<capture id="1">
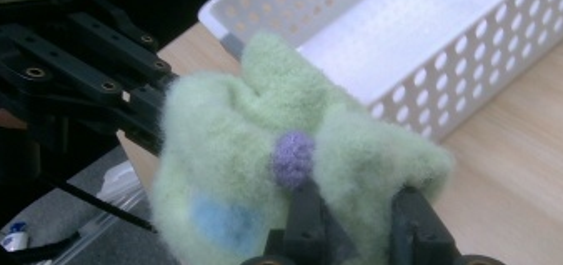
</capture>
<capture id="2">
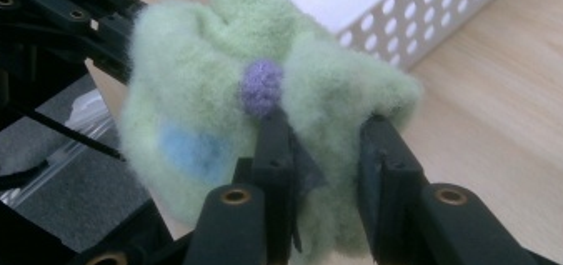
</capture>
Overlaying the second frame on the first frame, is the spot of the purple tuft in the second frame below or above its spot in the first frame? Above.
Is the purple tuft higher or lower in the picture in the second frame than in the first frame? Higher.
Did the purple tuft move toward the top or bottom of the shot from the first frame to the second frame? Top.
